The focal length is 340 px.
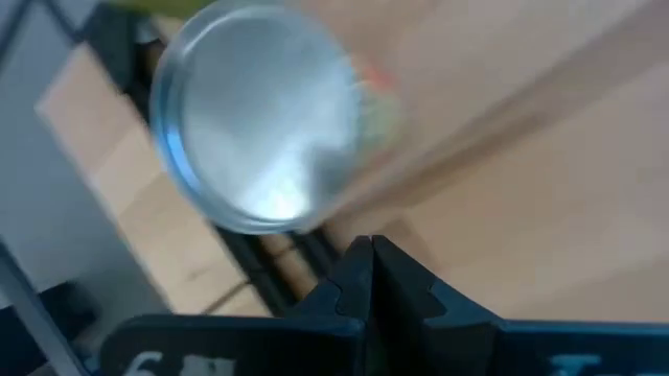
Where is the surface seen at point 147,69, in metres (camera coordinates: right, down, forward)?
(-0.153, -0.099, 0.271)

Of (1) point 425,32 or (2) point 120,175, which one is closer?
(1) point 425,32

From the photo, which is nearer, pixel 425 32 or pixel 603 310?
pixel 425 32

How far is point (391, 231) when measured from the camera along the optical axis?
0.245m

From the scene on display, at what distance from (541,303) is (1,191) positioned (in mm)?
2582

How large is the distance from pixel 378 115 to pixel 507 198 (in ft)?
0.334

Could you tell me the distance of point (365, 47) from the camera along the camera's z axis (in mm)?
180

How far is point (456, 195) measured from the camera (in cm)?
22.4

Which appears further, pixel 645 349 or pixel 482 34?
pixel 482 34

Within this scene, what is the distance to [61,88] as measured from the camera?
318 mm

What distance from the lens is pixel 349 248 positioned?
95 millimetres

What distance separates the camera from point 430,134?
7.06 inches

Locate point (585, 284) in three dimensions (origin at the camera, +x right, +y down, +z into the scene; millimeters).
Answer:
(157, 59, 211)

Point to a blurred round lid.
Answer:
(256, 124)

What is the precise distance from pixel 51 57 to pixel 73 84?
1658 mm

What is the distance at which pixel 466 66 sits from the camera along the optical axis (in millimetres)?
166

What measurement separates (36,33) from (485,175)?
202.5 cm

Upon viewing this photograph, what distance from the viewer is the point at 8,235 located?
1.929 meters
